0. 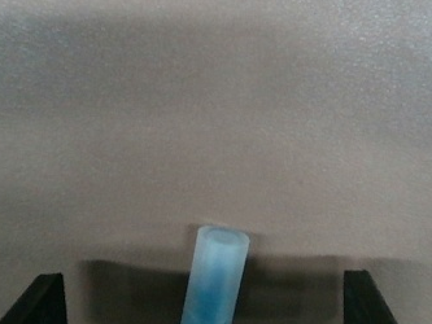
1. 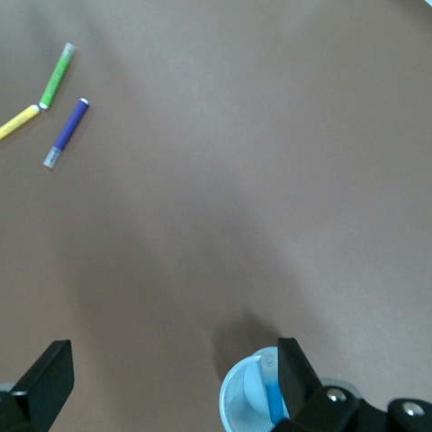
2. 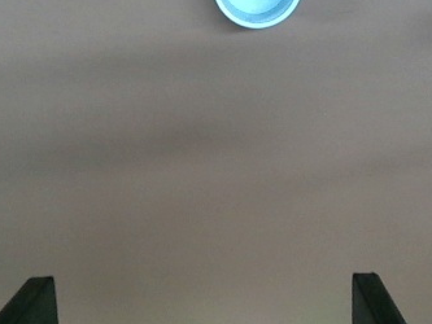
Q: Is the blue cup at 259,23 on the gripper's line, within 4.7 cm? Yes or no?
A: No
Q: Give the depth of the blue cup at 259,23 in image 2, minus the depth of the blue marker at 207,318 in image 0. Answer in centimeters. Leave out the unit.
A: 36.1
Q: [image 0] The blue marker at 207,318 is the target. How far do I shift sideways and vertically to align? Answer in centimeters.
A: right 0.1 / down 0.3
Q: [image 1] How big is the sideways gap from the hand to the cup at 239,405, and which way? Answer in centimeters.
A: right 5.7
